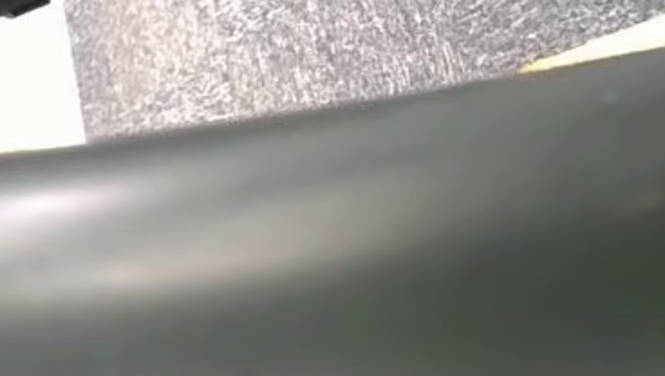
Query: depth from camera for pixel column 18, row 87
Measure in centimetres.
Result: It's 149.1 centimetres away.
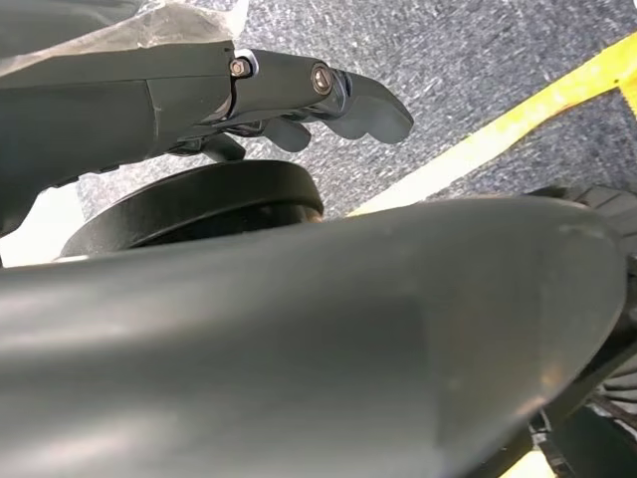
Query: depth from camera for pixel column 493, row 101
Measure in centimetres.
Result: It's 64.8 centimetres away.
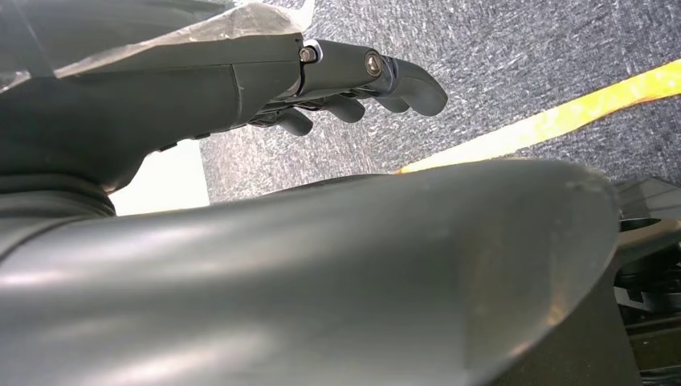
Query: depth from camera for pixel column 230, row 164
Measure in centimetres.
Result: It's 144.8 centimetres away.
